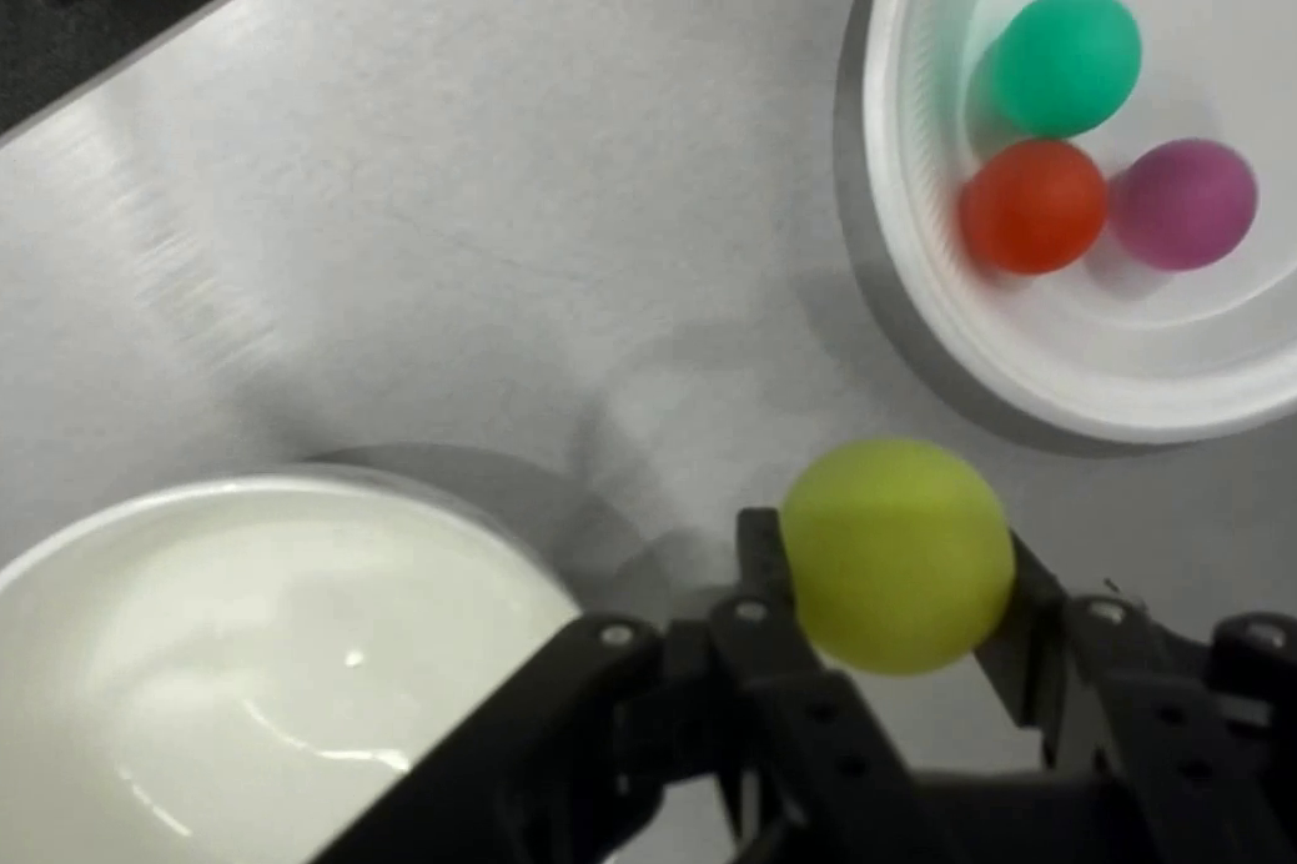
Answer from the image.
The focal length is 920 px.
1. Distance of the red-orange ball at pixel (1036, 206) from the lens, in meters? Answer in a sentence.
Looking through the camera, the red-orange ball at pixel (1036, 206) is about 0.254m away.
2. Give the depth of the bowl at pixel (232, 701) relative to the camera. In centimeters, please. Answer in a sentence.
Relative to the camera, the bowl at pixel (232, 701) sits at a depth of 29.0cm.
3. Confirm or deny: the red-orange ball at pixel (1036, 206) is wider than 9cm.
No.
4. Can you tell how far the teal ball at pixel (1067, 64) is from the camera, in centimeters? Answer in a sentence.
The z-distance from the camera to the teal ball at pixel (1067, 64) is 24.5cm.
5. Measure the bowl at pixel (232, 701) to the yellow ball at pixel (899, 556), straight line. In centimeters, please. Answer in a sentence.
The direct distance between the bowl at pixel (232, 701) and the yellow ball at pixel (899, 556) works out to 23.8cm.
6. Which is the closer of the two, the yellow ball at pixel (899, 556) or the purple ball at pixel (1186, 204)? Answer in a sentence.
When the yellow ball at pixel (899, 556) and the purple ball at pixel (1186, 204) are compared by distance to the camera, the closer is the yellow ball.
